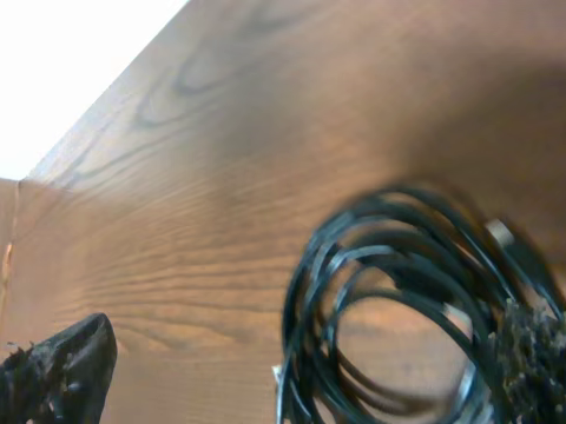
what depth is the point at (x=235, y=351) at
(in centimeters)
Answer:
~26.8 cm
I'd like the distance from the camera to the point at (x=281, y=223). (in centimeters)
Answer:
~25.7 cm
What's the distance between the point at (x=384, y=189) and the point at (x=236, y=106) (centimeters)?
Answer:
~16.1 cm
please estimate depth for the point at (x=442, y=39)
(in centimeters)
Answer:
~19.6 cm
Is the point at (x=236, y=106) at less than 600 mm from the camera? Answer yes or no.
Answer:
yes
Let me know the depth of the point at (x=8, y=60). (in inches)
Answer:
~19.0 in
